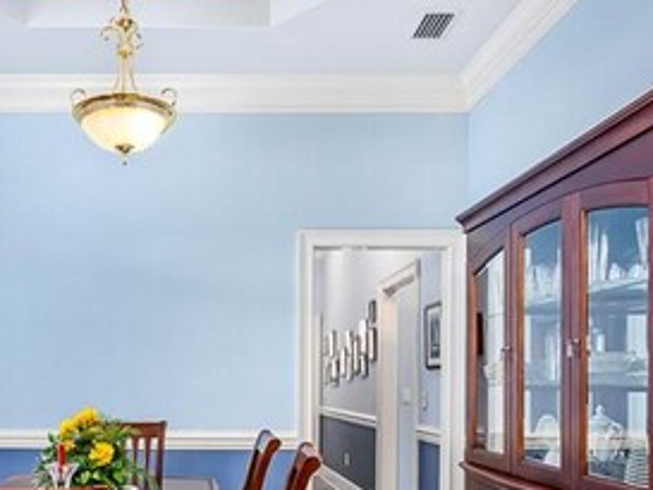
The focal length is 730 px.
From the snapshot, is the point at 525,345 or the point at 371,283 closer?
the point at 525,345

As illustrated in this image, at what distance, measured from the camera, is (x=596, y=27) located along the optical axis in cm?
324

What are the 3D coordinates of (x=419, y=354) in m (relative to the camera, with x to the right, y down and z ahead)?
(0.62, 0.77, 5.13)

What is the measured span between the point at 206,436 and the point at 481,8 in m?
2.56

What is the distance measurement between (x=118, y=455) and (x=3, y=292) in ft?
7.10

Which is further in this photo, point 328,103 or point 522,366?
point 328,103

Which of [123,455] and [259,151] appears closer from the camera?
[123,455]

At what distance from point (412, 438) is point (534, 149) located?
290 centimetres

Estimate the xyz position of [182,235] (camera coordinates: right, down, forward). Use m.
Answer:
(-0.84, -0.05, 4.20)

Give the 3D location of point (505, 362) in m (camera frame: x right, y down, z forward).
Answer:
(0.65, 0.45, 2.84)

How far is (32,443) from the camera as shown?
12.7 feet

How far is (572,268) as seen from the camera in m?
2.44

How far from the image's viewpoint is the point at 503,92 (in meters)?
4.10

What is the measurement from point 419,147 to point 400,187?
0.26 metres

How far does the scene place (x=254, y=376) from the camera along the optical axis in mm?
4148

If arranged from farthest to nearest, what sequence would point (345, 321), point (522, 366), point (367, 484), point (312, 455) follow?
1. point (345, 321)
2. point (367, 484)
3. point (522, 366)
4. point (312, 455)

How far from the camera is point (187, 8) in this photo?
12.0 feet

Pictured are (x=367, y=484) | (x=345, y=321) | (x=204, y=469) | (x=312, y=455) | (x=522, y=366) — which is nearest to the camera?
(x=312, y=455)

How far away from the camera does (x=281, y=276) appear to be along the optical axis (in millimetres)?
4261

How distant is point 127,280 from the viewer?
13.5ft

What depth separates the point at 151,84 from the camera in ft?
13.9

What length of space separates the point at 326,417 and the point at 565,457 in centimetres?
605

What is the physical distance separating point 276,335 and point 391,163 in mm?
1195
